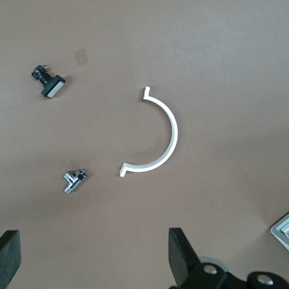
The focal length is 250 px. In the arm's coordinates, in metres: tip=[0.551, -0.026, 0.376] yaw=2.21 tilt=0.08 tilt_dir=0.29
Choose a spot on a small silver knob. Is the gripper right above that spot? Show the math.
Small silver knob: at (73, 180)
Where the gripper would land: (111, 138)
Offset right in the picture: about -0.082 m
Offset up in the picture: about -0.087 m
Picture right, in the arm's axes = (cos(yaw), sin(yaw)) = (cos(2.21), sin(2.21)) = (-0.597, 0.803)
Picture up, in the arm's axes = (-sin(yaw), cos(yaw)) = (-0.803, -0.597)
Move = offset right * picture right + offset up * picture up = -0.082 * (-0.597, 0.803) + (-0.087) * (-0.803, -0.597) = (0.119, -0.014) m
Goal = tip + move = (0.551, -0.026) + (0.119, -0.014) = (0.670, -0.040) m
Distance to move = sqrt(0.119^2 + (-0.014)^2) = 0.120 m
Lined up (within 0.02 m)? 0.120 >= 0.02, so no
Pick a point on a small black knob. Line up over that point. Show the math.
Small black knob: at (49, 84)
Where the gripper would land: (111, 138)
Offset right in the picture: about -0.123 m
Offset up in the picture: about 0.116 m
Picture right, in the arm's axes = (cos(yaw), sin(yaw)) = (cos(2.21), sin(2.21)) = (-0.597, 0.803)
Picture up, in the arm's axes = (-sin(yaw), cos(yaw)) = (-0.803, -0.597)
Move = offset right * picture right + offset up * picture up = -0.123 * (-0.597, 0.803) + 0.116 * (-0.803, -0.597) = (-0.020, -0.168) m
Goal = tip + move = (0.551, -0.026) + (-0.020, -0.168) = (0.531, -0.194) m
Distance to move = sqrt((-0.020)^2 + (-0.168)^2) = 0.169 m
Lined up to begin with (within 0.02 m)? 0.169 >= 0.02, so no
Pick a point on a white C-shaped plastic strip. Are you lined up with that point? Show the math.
White C-shaped plastic strip: at (174, 134)
Where the gripper would land: (111, 138)
Offset right in the picture: about 0.130 m
Offset up in the picture: about 0.009 m
Picture right, in the arm's axes = (cos(yaw), sin(yaw)) = (cos(2.21), sin(2.21)) = (-0.597, 0.803)
Picture up, in the arm's axes = (-sin(yaw), cos(yaw)) = (-0.803, -0.597)
Move = offset right * picture right + offset up * picture up = 0.130 * (-0.597, 0.803) + 0.009 * (-0.803, -0.597) = (-0.085, 0.099) m
Goal = tip + move = (0.551, -0.026) + (-0.085, 0.099) = (0.466, 0.073) m
Distance to move = sqrt((-0.085)^2 + 0.099^2) = 0.130 m
Lined up (within 0.02 m)? 0.130 >= 0.02, so no
